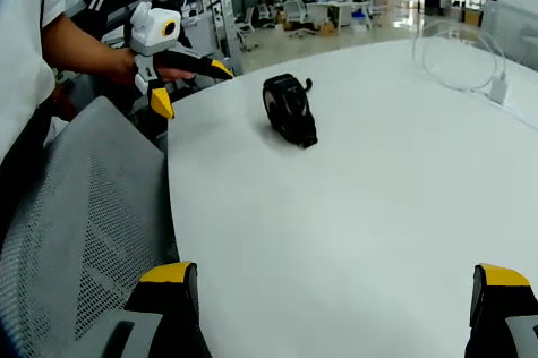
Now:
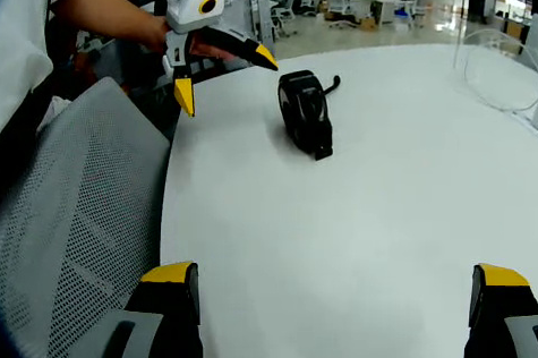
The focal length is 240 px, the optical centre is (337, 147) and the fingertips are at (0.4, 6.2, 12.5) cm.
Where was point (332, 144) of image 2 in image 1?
[316, 134]
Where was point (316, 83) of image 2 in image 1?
[297, 83]
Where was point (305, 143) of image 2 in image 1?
[293, 135]
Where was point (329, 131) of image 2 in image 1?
[312, 123]
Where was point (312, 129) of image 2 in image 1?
[298, 122]
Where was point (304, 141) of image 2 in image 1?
[292, 133]
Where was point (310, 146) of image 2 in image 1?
[298, 137]
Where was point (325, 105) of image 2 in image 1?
[307, 101]
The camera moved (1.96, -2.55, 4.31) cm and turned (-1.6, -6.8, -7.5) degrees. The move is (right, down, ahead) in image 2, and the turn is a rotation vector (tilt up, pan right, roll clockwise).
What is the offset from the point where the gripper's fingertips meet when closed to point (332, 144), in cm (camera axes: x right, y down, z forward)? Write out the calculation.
In image 1: (316, 134)
Lens distortion: small
With the camera's turn undone = (316, 134) rotated by (1.6, 6.8, 7.5) degrees = (347, 127)
Shift in y = 127 − 144 = -17 px
Pixels from centre = 127 − 147 = -20 px
Depth = (focal length × move down − pixels from centre × move ahead) / shift = (240 × (-2.55) − (-20) × 4.31) / (-17) = (-612 − (-86.2)) / (-17) = -525.8 / (-17) = 30.9 cm
Right of the camera = (x − centre x) × depth / focal length = (332 − 337) × 30.9 / 240 = -0.6 cm
Down from the camera = (y − centre y) × depth / focal length = (144 − 147) × 30.9 / 240 = -0.4 cm
Offset = (right, down, depth) − fingertips = (-0.6, -0.4, 30.9) − (0.4, 6.2, 12.5) = (-1.0, -6.6, 18.4) cm
Is that point where the fingertips would close? no
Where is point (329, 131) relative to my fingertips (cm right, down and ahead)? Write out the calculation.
In image 1: (312, 123)
Lens distortion: small
With the camera's turn undone = (312, 123) rotated by (1.6, 6.8, 7.5) degrees = (344, 115)
Shift in y = 115 − 131 = -16 px
Pixels from centre = 115 − 147 = -32 px
Depth = (focal length × move down − pixels from centre × move ahead) / shift = (240 × (-2.55) − (-32) × 4.31) / (-16) = (-612 − (-137.92)) / (-16) = -474.08 / (-16) = 29.6 cm
Right of the camera = (x − centre x) × depth / focal length = (329 − 337) × 29.6 / 240 = -1.0 cm
Down from the camera = (y − centre y) × depth / focal length = (131 − 147) × 29.6 / 240 = -2.0 cm
Offset = (right, down, depth) − fingertips = (-1.0, -2.0, 29.6) − (0.4, 6.2, 12.5) = (-1.4, -8.2, 17.1) cm
Is that point where the fingertips would close? no
